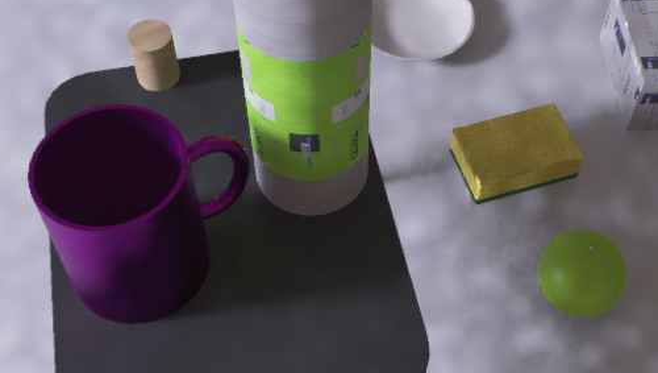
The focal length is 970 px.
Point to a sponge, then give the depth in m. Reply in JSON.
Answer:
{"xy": [515, 153], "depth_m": 0.834}

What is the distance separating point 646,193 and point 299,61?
0.45m

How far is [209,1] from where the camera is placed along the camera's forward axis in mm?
986

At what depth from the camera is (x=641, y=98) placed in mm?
844

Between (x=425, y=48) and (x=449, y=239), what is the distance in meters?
0.22

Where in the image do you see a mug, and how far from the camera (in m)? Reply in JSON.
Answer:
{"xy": [121, 186], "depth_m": 0.622}

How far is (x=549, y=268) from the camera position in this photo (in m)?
0.75

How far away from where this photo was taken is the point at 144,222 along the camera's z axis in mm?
519

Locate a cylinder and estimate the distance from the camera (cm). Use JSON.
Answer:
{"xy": [154, 54], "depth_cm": 67.5}

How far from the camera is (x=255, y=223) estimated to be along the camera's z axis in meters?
0.64

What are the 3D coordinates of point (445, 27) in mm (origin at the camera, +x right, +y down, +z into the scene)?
(115, -158, 957)

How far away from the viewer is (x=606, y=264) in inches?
28.89

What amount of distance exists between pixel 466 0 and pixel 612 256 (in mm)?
330

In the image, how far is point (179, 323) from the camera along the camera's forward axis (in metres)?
0.60

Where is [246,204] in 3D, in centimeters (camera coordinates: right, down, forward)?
(-5.4, 1.2, 64.8)

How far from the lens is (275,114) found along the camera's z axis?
562mm

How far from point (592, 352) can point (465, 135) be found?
0.705ft
